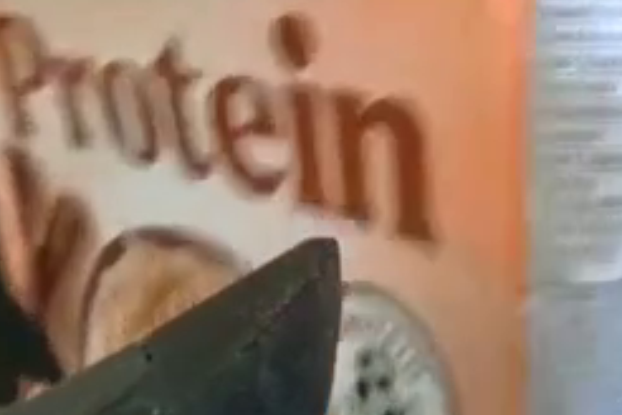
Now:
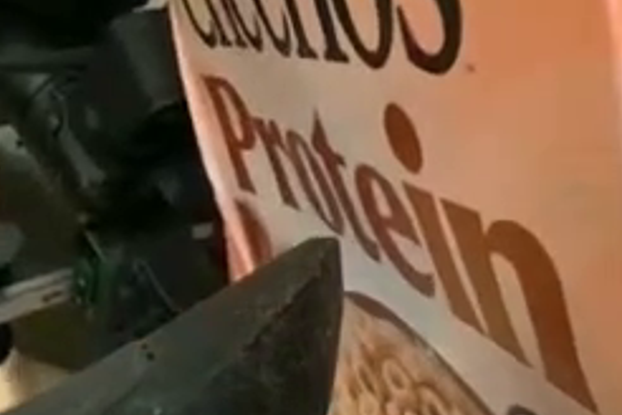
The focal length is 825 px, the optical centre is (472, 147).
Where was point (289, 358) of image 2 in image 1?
on the gripper
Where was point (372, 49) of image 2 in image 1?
moved
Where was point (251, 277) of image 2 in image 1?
on the gripper
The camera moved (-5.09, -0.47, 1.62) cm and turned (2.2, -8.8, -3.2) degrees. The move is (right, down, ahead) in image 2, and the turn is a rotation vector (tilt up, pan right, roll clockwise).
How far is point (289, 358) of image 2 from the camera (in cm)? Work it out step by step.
Same point in image 1: it moves with the camera, so can't triangulate
Depth by eye ≈ 8.5 cm
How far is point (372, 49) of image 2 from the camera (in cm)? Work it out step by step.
Same point in image 1: it moved, so can't triangulate
Depth by eye ≈ 12.4 cm
